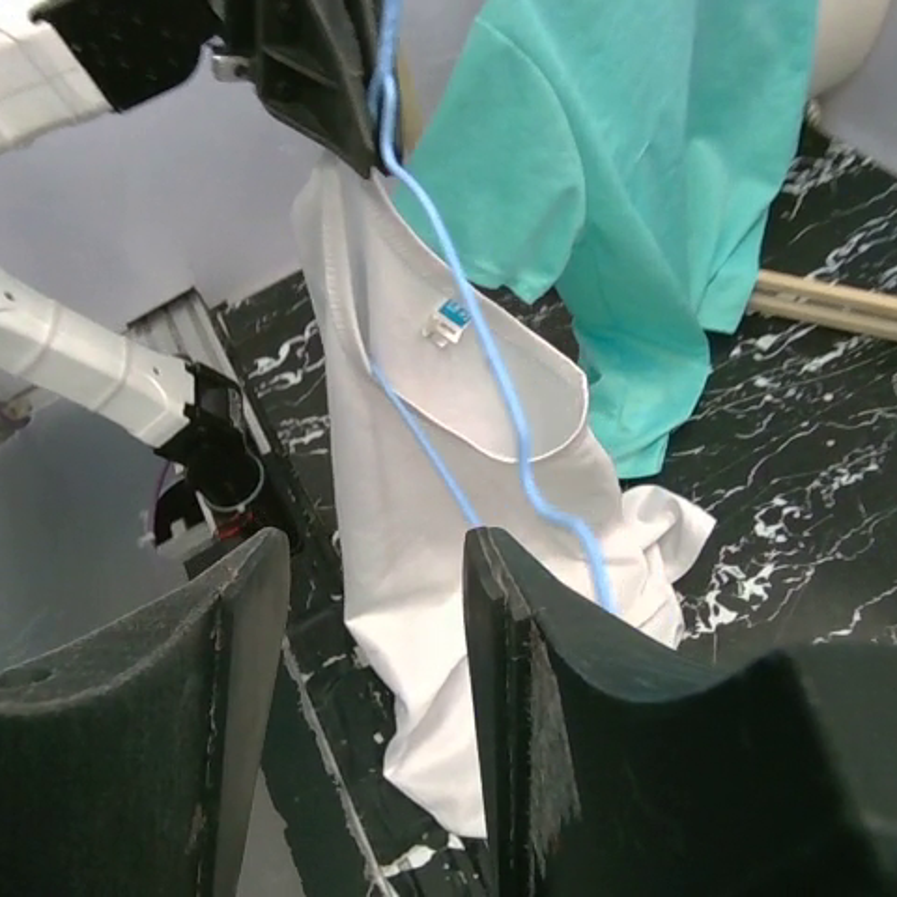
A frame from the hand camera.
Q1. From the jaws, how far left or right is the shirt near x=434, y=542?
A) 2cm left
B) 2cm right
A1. B)

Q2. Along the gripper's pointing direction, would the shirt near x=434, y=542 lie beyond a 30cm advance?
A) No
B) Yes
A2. A)

